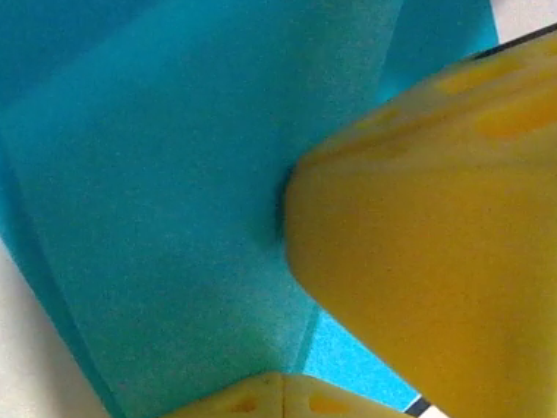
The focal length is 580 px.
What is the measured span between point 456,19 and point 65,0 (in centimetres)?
7.3

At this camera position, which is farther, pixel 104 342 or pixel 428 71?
pixel 428 71

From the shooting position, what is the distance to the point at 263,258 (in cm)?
8.8

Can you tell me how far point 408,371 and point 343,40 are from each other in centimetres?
5.3

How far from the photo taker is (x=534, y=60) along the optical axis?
0.245 ft

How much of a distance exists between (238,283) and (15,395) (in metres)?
0.033

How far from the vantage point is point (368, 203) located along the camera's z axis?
6.4 centimetres

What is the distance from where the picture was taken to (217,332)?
8.5 centimetres

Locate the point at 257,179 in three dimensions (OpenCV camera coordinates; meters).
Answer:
(-0.003, -0.004, 0.086)

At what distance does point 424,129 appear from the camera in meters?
0.067

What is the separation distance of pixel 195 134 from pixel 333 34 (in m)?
0.029

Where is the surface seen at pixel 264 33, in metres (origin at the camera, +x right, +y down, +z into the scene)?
(-0.002, -0.026, 0.083)

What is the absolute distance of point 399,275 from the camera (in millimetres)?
63

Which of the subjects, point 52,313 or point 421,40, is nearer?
point 52,313

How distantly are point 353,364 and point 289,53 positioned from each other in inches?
2.15

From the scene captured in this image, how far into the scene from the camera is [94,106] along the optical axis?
0.071 meters

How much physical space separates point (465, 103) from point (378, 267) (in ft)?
0.076

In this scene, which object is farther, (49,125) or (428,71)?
(428,71)

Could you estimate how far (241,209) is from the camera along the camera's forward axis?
85mm

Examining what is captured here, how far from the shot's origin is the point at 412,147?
0.210 feet

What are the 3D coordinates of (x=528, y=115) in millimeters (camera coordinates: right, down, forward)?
(27, -10, 62)
